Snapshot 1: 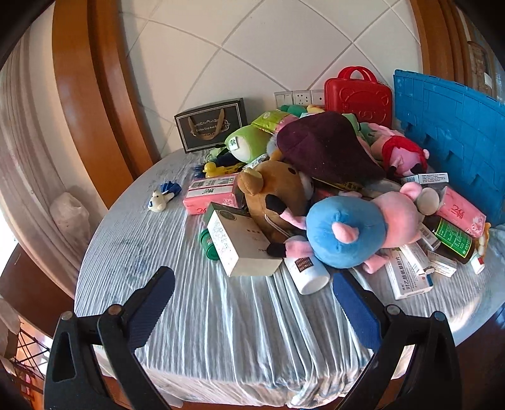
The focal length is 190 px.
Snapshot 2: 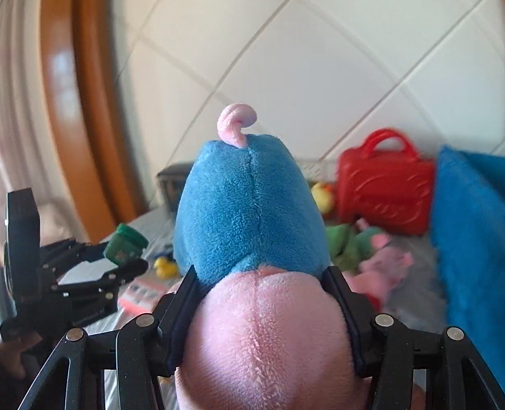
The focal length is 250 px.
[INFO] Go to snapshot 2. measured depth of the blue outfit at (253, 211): 98 millimeters.
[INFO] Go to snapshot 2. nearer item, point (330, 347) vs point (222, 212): Point (330, 347).
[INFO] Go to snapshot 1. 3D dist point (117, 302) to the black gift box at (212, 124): 683 millimeters.
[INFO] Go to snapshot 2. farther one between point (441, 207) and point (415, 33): Point (415, 33).
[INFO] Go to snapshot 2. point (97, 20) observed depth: 660 millimeters.
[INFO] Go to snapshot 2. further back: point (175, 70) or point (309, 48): Point (175, 70).
